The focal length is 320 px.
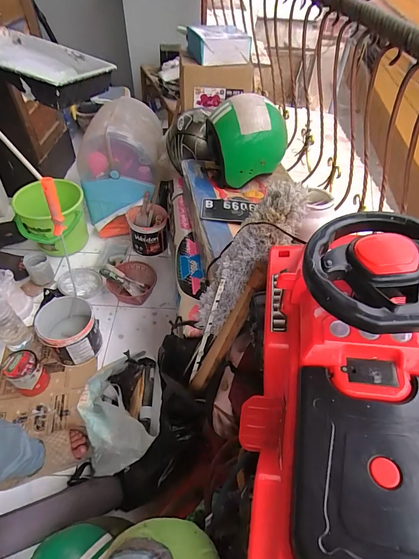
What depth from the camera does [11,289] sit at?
3.985 ft

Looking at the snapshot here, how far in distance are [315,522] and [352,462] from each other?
73mm

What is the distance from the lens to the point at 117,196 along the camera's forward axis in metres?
1.54

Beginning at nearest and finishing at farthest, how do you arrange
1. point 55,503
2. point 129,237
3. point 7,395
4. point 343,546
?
point 343,546
point 55,503
point 7,395
point 129,237

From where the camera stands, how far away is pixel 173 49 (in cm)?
211.8

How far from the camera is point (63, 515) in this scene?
817 millimetres

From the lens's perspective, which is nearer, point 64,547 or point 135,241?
point 64,547

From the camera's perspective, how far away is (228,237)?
2.925 ft

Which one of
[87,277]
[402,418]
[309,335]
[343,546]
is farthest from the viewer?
[87,277]

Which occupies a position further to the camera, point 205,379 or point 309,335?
point 205,379

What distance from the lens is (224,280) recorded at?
0.72 metres

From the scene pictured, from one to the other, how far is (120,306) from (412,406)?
111.2 cm

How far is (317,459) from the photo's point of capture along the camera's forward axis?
369 mm

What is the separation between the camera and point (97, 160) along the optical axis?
148.8 centimetres

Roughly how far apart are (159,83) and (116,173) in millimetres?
933

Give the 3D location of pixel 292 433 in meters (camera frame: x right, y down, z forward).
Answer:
(0.109, 0.204, 0.417)

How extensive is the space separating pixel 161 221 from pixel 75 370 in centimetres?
70.3

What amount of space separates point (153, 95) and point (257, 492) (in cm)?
257.6

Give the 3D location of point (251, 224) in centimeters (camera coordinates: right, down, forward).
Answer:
(9.2, -12.3, 70.3)

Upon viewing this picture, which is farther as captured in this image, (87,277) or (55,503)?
(87,277)

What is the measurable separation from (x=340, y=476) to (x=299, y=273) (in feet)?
0.90

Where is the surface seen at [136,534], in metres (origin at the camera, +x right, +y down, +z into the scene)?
(-0.109, 0.381, 0.472)

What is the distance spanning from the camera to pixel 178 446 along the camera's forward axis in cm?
77.3
